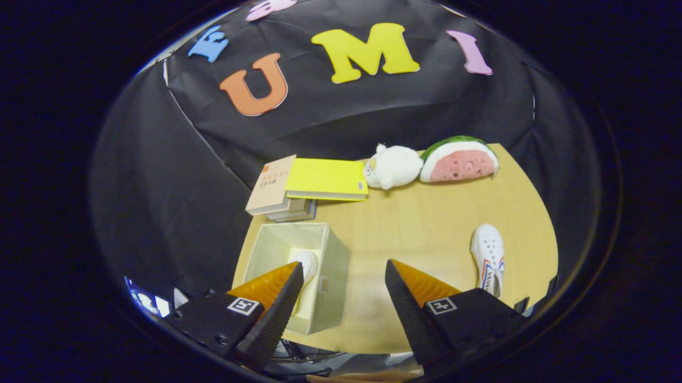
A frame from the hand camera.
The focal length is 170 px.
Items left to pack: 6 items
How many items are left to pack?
There are 6 items left to pack.
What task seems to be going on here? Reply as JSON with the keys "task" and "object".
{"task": "putting shoes into an open box", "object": "white shoe"}
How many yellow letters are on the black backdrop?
One
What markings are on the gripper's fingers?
Each finger has a square black-and-white marker on it.
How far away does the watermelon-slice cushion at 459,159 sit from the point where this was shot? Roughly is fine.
around 0.42 meters
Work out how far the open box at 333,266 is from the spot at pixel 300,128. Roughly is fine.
around 0.64 meters
